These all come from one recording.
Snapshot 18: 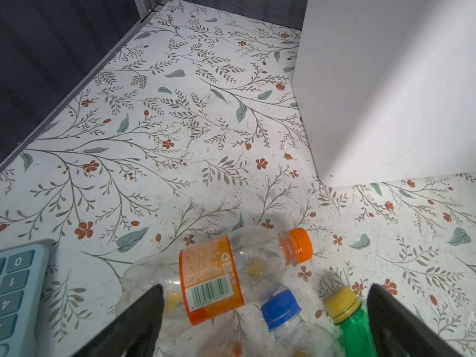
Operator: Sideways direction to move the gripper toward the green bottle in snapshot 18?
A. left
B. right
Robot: B
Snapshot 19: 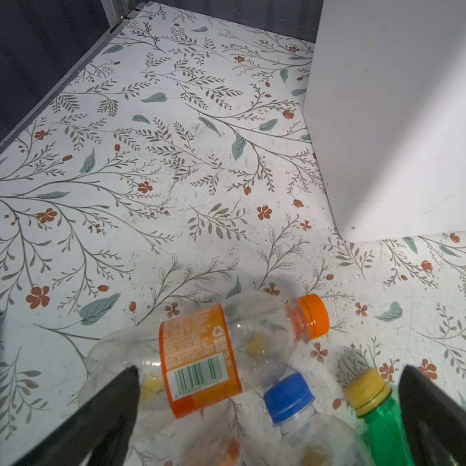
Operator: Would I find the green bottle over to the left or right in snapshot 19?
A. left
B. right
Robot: B
